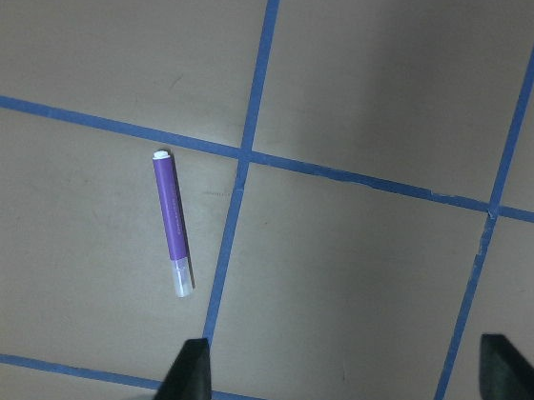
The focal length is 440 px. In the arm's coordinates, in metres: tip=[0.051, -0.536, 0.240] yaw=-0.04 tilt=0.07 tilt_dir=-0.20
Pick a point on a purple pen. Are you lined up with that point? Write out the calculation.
Purple pen: pixel (162, 159)
Spot straight below the gripper: (303, 215)
Error right in the image ~ -0.122 m
Error up in the image ~ 0.056 m
Image right, in the arm's axes = (cos(yaw), sin(yaw)) = (cos(-0.04), sin(-0.04)) = (0.999, -0.040)
Image up, in the arm's axes = (-sin(yaw), cos(yaw)) = (0.040, 0.999)
Move = error right * image right + error up * image up = -0.122 * (0.999, -0.040) + 0.056 * (0.040, 0.999) = (-0.120, 0.061) m
Target = tip + move = (0.051, -0.536) + (-0.120, 0.061) = (-0.069, -0.475) m
Distance to move = sqrt((-0.120)**2 + 0.061**2) = 0.135 m
Lined up (within 0.02 m)? 0.135 >= 0.02, so no
